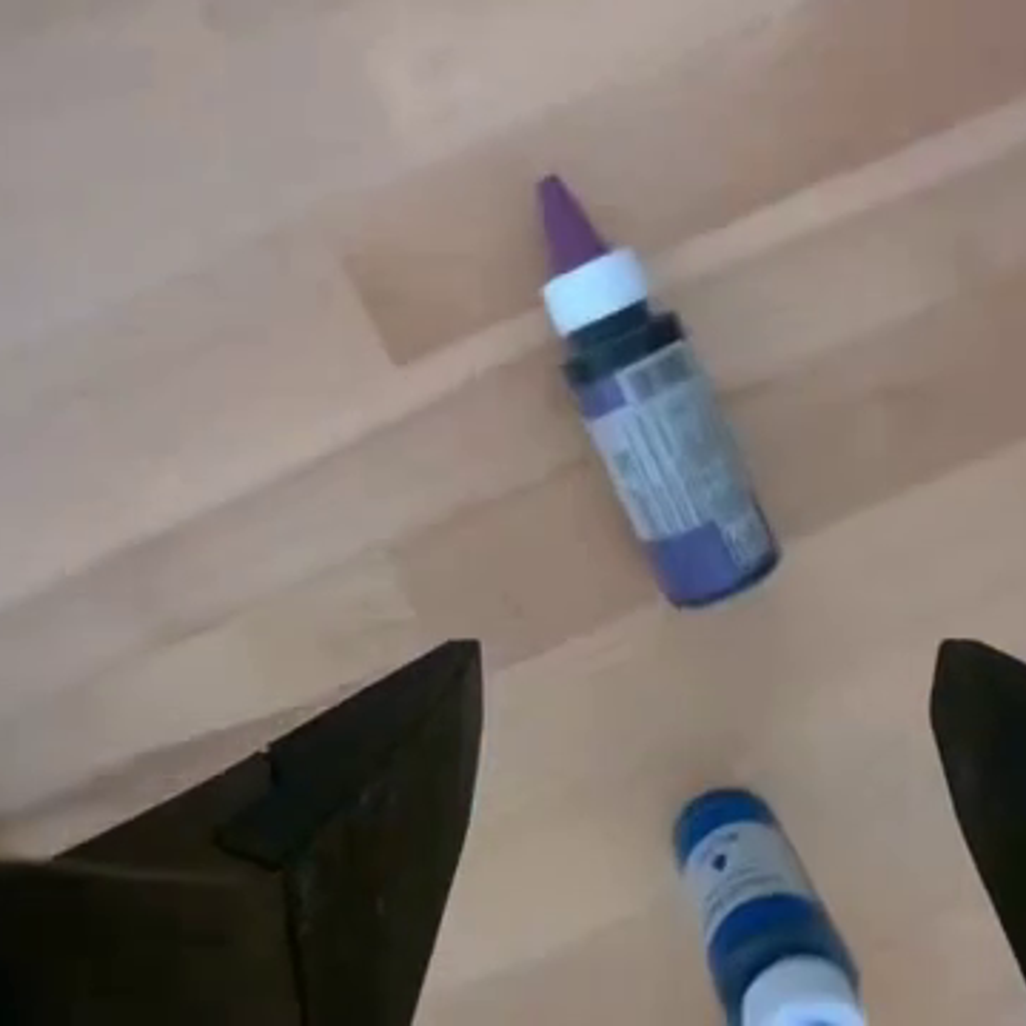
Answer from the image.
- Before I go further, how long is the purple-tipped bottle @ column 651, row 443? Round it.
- Probably 13 centimetres.
